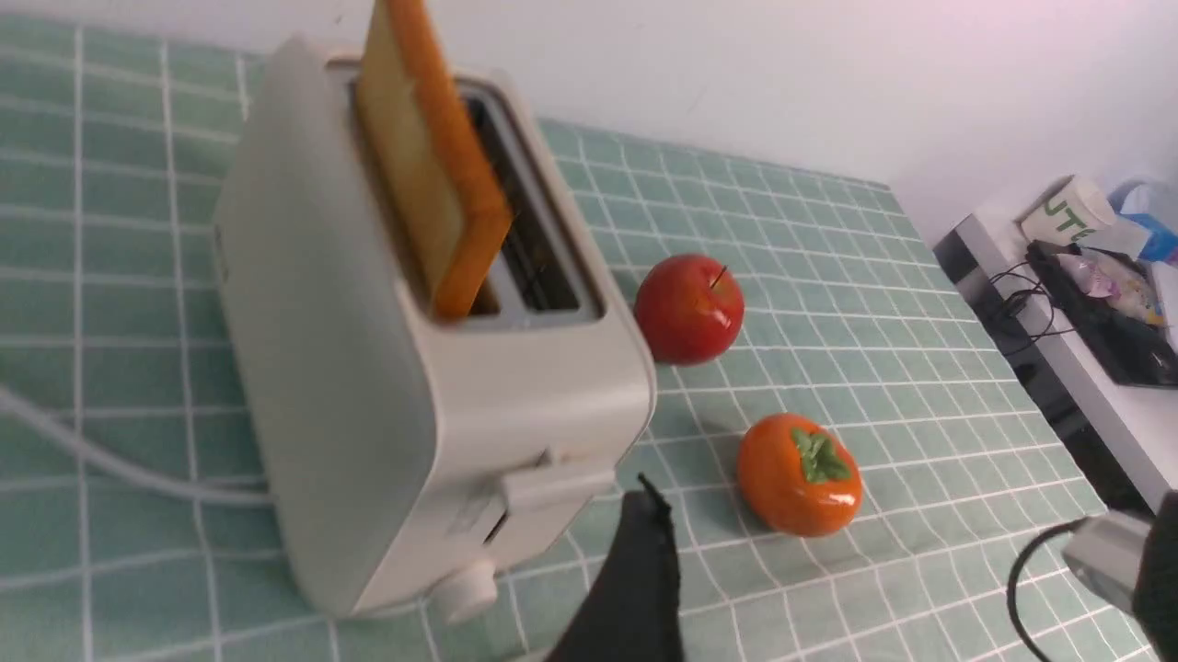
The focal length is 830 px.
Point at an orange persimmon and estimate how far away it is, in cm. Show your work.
Position in the image: (798, 473)
Edges: (752, 426), (842, 528)
Apparent span = sqrt((842 - 752)^2 + (528 - 426)^2) = 136 px
Actual span ≈ 8.9 cm
Depth = focal length * actual span / apparent span = 830 * 8.9 / 136 = 54.3 cm
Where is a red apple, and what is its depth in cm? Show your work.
Position in the image: (688, 308)
Edges: (667, 258), (713, 359)
Apparent span = sqrt((713 - 667)^2 + (359 - 258)^2) = 111 px
Actual span ≈ 8.0 cm
Depth = focal length * actual span / apparent span = 830 * 8.0 / 111 = 59.8 cm
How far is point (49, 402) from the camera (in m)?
0.384
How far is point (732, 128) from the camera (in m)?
0.847
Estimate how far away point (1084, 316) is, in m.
1.113
